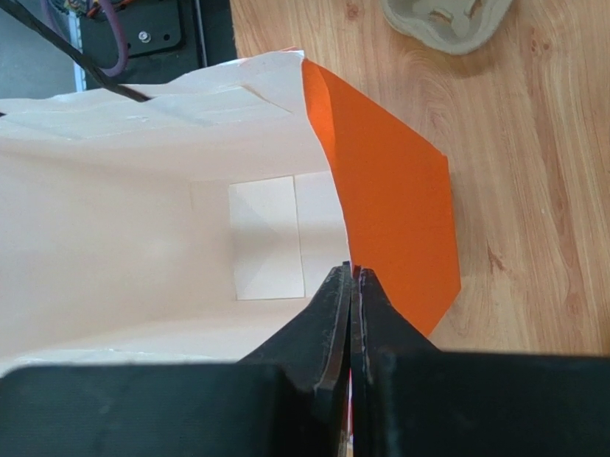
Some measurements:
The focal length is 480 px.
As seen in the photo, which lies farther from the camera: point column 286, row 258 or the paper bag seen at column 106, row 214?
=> Point column 286, row 258 is farther.
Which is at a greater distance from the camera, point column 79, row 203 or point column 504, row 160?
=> That would be point column 504, row 160.
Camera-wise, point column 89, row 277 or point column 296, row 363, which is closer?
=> That's point column 296, row 363.
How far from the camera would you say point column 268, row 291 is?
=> I'd estimate 44cm.
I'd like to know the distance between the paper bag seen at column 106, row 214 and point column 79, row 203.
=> Estimated: 2cm.
